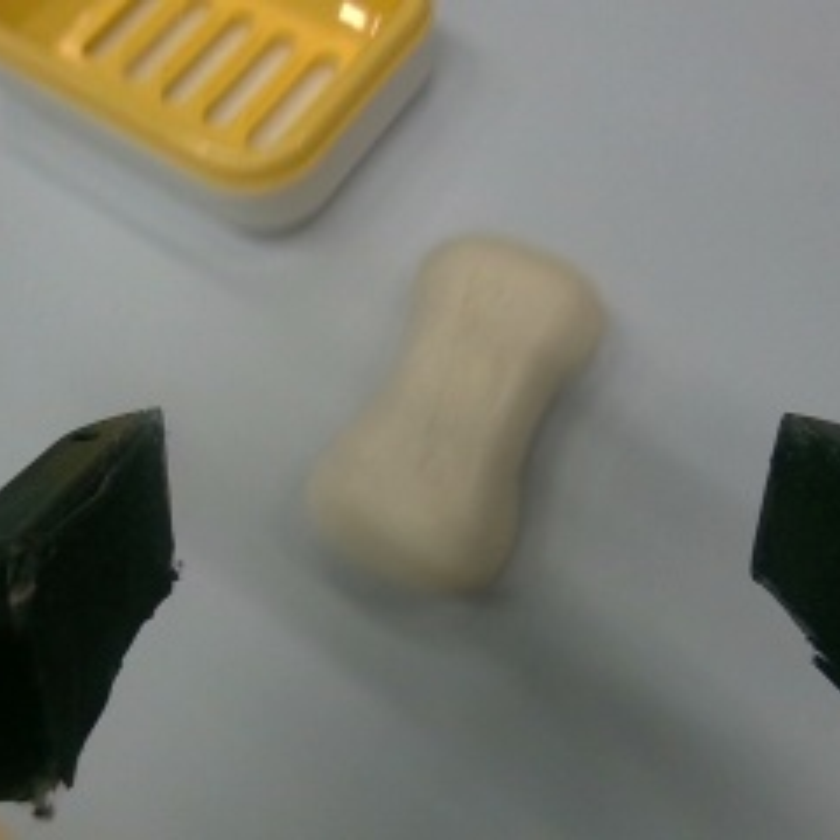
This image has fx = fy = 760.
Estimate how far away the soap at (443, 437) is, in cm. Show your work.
Actual size ≈ 8.9 cm
Opposite edges: (385, 579), (522, 246)
Size in pixels = sqrt((522 - 385)^2 + (579 - 246)^2) = 360 px
Depth = focal length * actual size / size in pixels = 760 * 8.9 / 360 = 18.8 cm
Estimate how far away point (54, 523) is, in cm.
7.0
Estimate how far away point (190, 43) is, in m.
0.25
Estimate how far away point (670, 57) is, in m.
0.25
